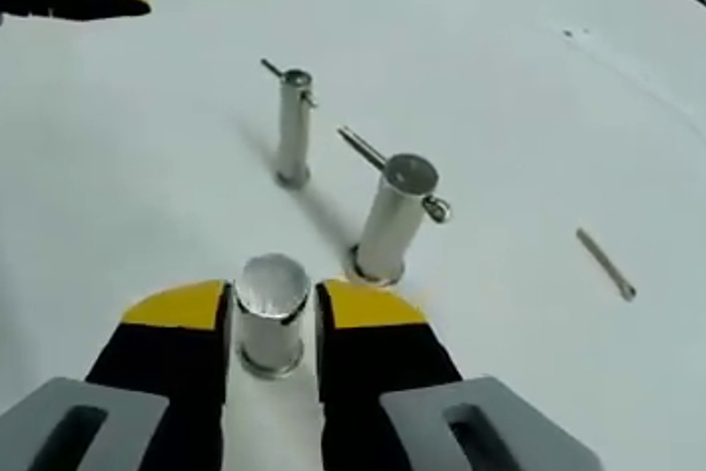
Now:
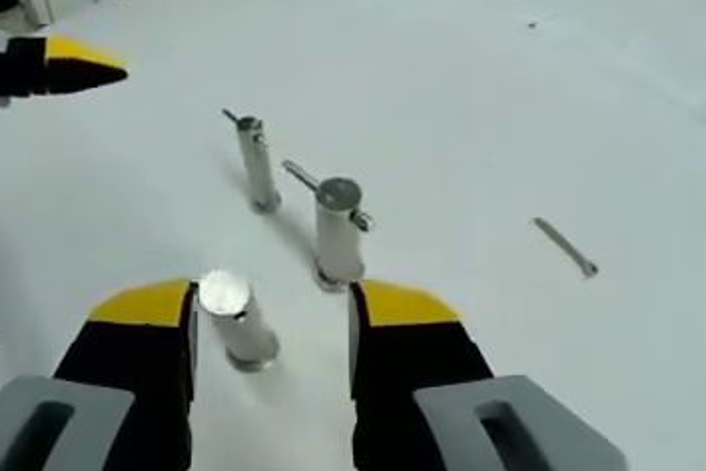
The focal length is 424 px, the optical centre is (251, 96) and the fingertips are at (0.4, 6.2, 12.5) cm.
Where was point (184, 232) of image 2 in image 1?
[188, 202]
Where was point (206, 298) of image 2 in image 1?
[248, 299]
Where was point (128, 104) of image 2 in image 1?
[139, 48]
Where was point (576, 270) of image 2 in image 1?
[614, 290]
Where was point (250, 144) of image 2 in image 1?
[294, 103]
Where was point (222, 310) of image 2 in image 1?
[268, 312]
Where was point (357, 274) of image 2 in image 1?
[395, 272]
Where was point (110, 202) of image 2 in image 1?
[107, 155]
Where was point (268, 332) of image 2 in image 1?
[298, 338]
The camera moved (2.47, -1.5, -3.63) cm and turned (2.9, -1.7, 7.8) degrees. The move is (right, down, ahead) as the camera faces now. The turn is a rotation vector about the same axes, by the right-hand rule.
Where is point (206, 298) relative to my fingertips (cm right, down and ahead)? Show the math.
Match in image 1: (248, 299)
Lens distortion: large, but it has little effect on this depth
Without the rotation = (248, 299) rotated by (-2.9, 1.7, -7.8) degrees = (290, 324)
Disparity in x = 290 - 206 = 84 px
Pixels from centre = 290 - 251 = 39 px
Depth = (focal length * move right - pixels from centre * move ahead) / disparity = (424 * 2.47 - 39 * (-3.63)) / 84 = (1047.28 - (-141.57)) / 84 = 1188.85 / 84 = 14.2 cm
Right of the camera: about -1.7 cm
Down from the camera: about 7.4 cm
From the fingertips = (right, down, depth) - fingertips = (-1.7, 7.4, 14.2) - (0.4, 6.2, 12.5) = (-2.1, 1.2, 1.7) cm
Between the fingers? no
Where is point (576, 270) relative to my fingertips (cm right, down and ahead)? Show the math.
Match in image 1: (614, 290)
Lens distortion: too large to triangulate
Estimated depth: about 16.6 cm
Right of the camera: about 17.7 cm
Down from the camera: about 9.5 cm
From the fingertips = (right, down, depth) - fingertips = (17.7, 9.5, 16.6) - (0.4, 6.2, 12.5) = (17.3, 3.3, 4.1) cm
Between the fingers? no
